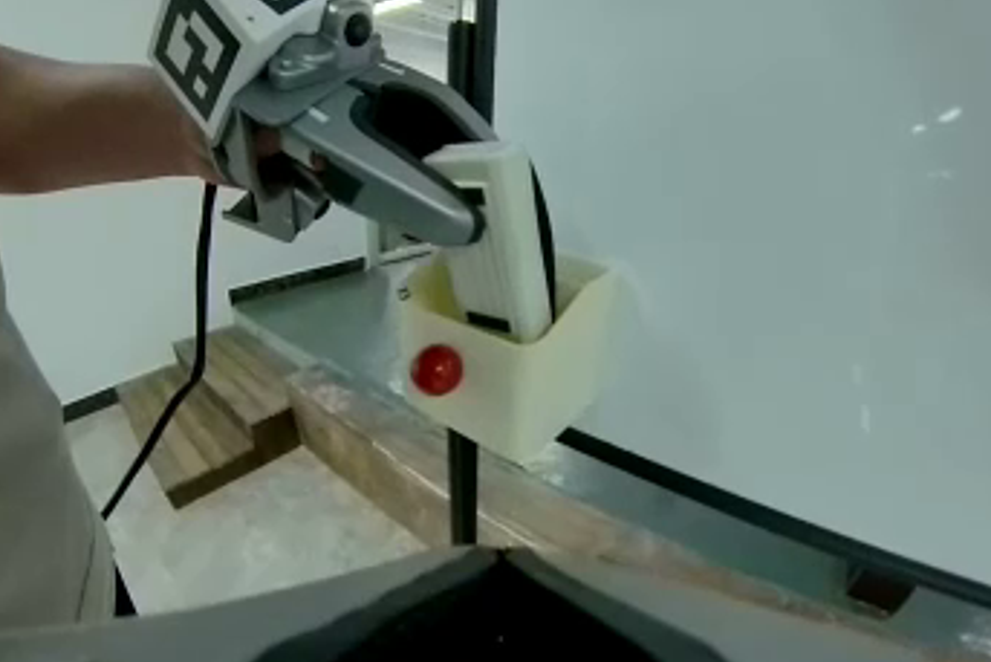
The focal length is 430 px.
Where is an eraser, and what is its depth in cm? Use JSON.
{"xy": [507, 267], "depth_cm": 21.1}
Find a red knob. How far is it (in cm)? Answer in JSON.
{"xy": [437, 371], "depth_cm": 24.3}
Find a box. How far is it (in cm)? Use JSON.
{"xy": [553, 371], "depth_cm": 24.4}
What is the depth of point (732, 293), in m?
0.247
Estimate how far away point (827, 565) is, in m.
0.767
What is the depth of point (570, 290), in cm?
27.5
